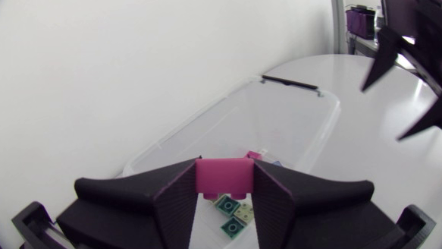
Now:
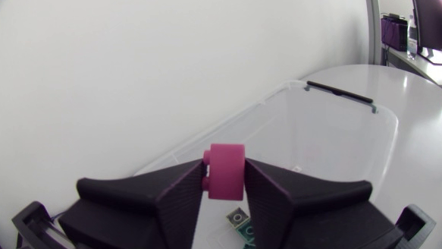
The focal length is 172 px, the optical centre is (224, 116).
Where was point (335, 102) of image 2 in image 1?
[286, 90]
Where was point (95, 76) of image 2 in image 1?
[80, 81]
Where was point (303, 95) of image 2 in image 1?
[260, 87]
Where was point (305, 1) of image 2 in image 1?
out of view
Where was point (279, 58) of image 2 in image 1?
[244, 53]
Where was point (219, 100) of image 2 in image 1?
[190, 96]
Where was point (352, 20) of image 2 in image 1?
[318, 13]
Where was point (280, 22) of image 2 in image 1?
[244, 21]
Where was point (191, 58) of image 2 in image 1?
[163, 60]
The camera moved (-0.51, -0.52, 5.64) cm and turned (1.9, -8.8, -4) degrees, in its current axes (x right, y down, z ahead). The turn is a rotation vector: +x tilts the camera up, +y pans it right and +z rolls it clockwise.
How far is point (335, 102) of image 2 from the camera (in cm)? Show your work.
Same point in image 1: (286, 90)
Lens distortion: too large to triangulate
Depth by eye ≈ 20.0 cm
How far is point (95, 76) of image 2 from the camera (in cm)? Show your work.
Same point in image 1: (80, 81)
Lens distortion: too large to triangulate
Depth by eye ≈ 30.4 cm
